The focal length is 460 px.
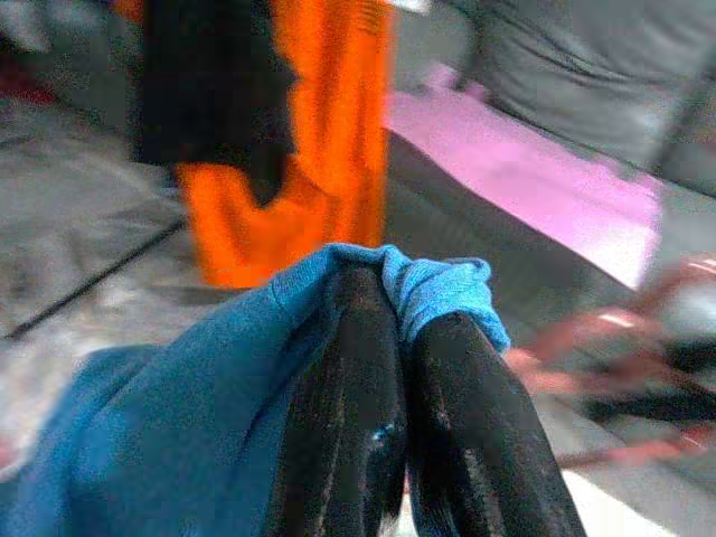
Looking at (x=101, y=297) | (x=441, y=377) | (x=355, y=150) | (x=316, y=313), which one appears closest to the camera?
(x=441, y=377)

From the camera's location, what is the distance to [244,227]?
2.801 ft

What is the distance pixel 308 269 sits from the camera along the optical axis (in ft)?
0.343

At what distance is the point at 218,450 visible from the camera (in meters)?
0.110

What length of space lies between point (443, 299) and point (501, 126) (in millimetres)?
1002

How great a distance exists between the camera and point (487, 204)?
0.764 meters

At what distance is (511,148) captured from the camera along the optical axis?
0.920 metres

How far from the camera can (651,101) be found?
961 mm

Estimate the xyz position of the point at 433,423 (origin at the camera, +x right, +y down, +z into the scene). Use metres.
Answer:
(0.010, 0.021, 0.060)

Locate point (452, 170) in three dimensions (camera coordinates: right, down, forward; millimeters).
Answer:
(158, -171, 784)

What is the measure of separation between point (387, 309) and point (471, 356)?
16 mm

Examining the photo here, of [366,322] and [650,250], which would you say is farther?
[650,250]

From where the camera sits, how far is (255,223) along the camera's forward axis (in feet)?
2.757

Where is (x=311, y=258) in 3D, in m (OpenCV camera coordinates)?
(-0.012, -0.002, 0.105)

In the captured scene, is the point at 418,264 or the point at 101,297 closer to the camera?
the point at 418,264

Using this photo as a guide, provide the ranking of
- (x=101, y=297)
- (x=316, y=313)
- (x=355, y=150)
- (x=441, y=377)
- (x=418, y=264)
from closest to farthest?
(x=441, y=377), (x=418, y=264), (x=316, y=313), (x=355, y=150), (x=101, y=297)

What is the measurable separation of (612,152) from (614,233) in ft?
1.103

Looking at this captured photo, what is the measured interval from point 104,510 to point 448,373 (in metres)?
0.112

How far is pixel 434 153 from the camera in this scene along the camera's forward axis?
797 millimetres

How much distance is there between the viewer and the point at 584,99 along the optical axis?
39.85 inches

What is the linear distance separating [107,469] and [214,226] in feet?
2.532

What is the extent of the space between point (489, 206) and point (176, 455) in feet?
2.354
